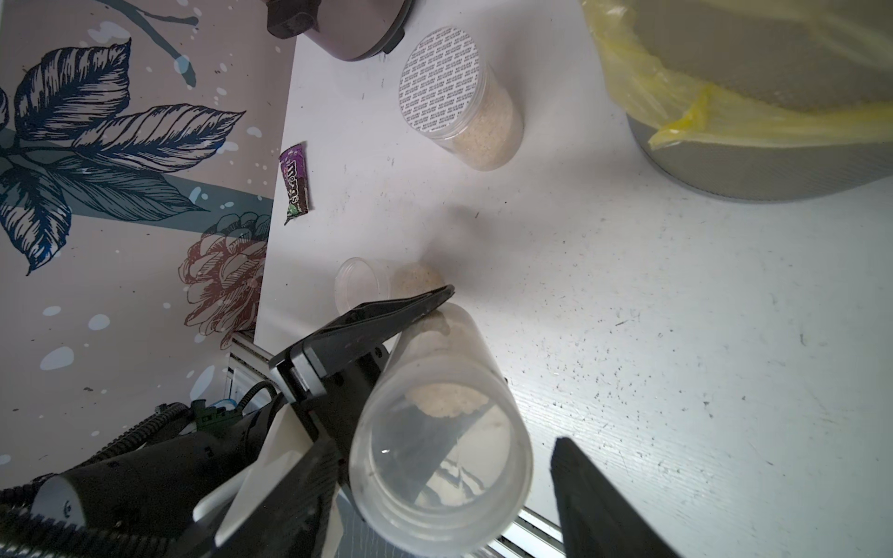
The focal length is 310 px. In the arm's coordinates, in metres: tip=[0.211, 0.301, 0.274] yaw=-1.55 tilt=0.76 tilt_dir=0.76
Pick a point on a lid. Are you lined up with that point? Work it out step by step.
Lid: pixel (442, 70)
Going straight down, the gripper lands at: (446, 454)
Error right in the picture: about -0.090 m
Error up in the picture: about 0.226 m
Picture right, in the arm's axes = (cos(yaw), sin(yaw)) = (cos(-1.55), sin(-1.55)) = (0.021, -1.000)
Picture up, in the arm's axes = (-sin(yaw), cos(yaw)) = (1.000, 0.021)
Move = error right * picture right + error up * picture up = -0.090 * (0.021, -1.000) + 0.226 * (1.000, 0.021) = (0.224, 0.095) m
Target = tip + move = (0.211, 0.301) + (0.224, 0.095) = (0.435, 0.396) m
Distance to move = sqrt(0.224^2 + 0.095^2) = 0.243 m
Lined up (within 0.02 m)? 0.243 >= 0.02, so no
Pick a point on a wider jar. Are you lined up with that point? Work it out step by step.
Wider jar: pixel (457, 105)
Going straight down, the gripper lands at: (446, 454)
Error right in the picture: about -0.076 m (measured in the arm's xy plane; from this camera angle, the point appears right of the landing spot)
Error up in the picture: about 0.194 m
Picture right, in the arm's axes = (cos(yaw), sin(yaw)) = (cos(-1.55), sin(-1.55)) = (0.021, -1.000)
Picture up, in the arm's axes = (-sin(yaw), cos(yaw)) = (1.000, 0.021)
Move = error right * picture right + error up * picture up = -0.076 * (0.021, -1.000) + 0.194 * (1.000, 0.021) = (0.192, 0.080) m
Target = tip + move = (0.211, 0.301) + (0.192, 0.080) = (0.403, 0.381) m
Distance to move = sqrt(0.192^2 + 0.080^2) = 0.208 m
Lined up (within 0.02 m)? 0.208 >= 0.02, so no
